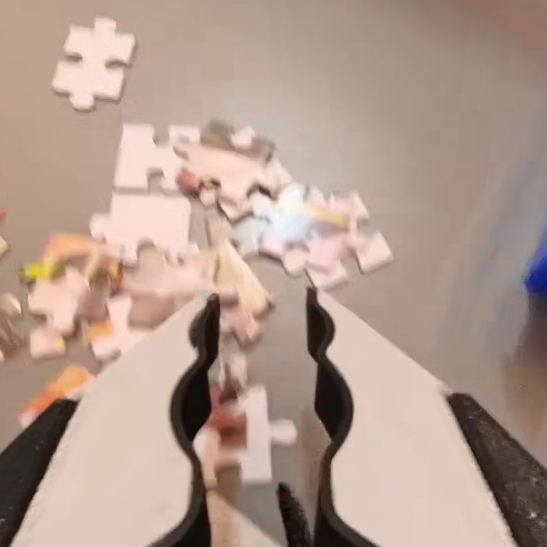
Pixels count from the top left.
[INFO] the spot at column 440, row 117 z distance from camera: 9.2 in.
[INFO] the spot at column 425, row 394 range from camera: 3.6 in.
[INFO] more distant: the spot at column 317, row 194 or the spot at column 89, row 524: The spot at column 317, row 194.
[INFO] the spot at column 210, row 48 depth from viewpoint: 9.9 in.
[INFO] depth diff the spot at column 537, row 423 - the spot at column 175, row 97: -2.4 in.
